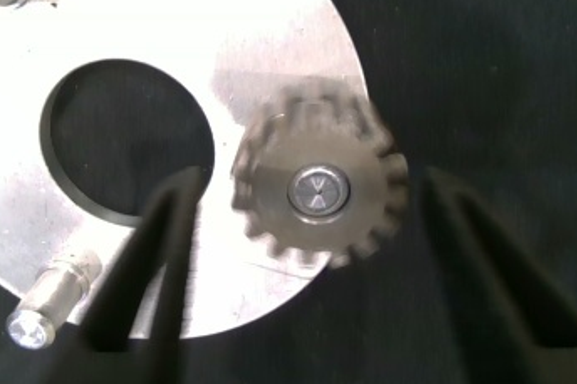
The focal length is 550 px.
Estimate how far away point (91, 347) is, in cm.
7.8
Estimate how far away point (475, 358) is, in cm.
9.2
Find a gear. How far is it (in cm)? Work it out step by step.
Position in the image: (317, 170)
Endpoints: (237, 154), (406, 188)
Apparent span = √((406 − 237)² + (188 − 154)²) = 172 px
Physical span ≈ 3.7 cm
Distance = focal length × physical span / apparent span = 550 × 3.7 / 172 = 11.8 cm
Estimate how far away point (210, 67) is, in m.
0.144
